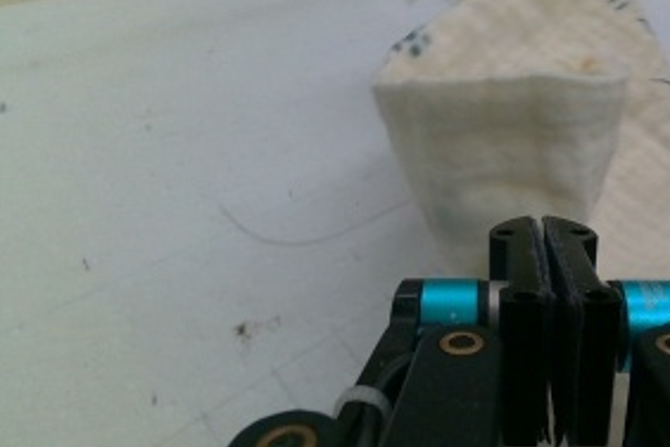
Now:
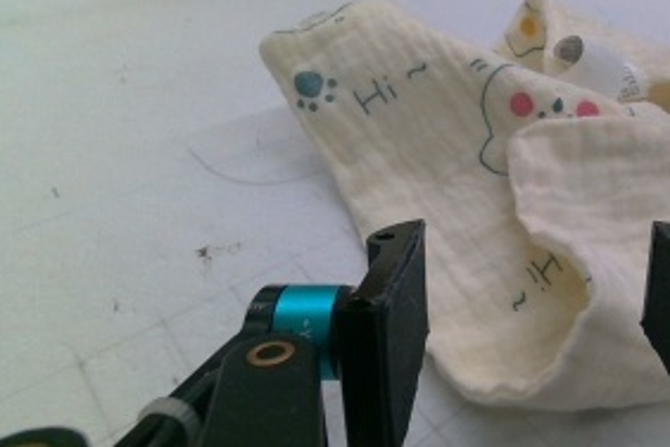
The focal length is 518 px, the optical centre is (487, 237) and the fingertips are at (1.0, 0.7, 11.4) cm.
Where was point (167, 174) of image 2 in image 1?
[199, 237]
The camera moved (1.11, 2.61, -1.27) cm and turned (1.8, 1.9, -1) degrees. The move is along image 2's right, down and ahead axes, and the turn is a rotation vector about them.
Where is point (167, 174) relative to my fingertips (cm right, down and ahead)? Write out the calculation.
Match in image 1: (199, 237)
Lens distortion: small
Corrected for the turn = (199, 237) rotated by (-1.8, -1.9, 1) degrees = (176, 248)
Parallax in y = 248 − 174 = 74 px
Pixels from centre = 248 − 237 = 11 px
Depth = (focal length × move down − pixels from centre × move ahead) / parallax = (518 × 2.61 − 11 × (-1.27)) / 74 = (1351.98 − (-13.97)) / 74 = 1365.95 / 74 = 18.5 cm
Right of the camera = (x − centre x) × depth / focal length = (167 − 487) × 18.5 / 518 = -11.4 cm
Down from the camera = (y − centre y) × depth / focal length = (174 − 237) × 18.5 / 518 = -2.2 cm
Offset = (right, down, depth) − fingertips = (-11.4, -2.2, 18.5) − (1.0, 0.7, 11.4) = (-12.4, -2.9, 7.1) cm
Between the fingers? no
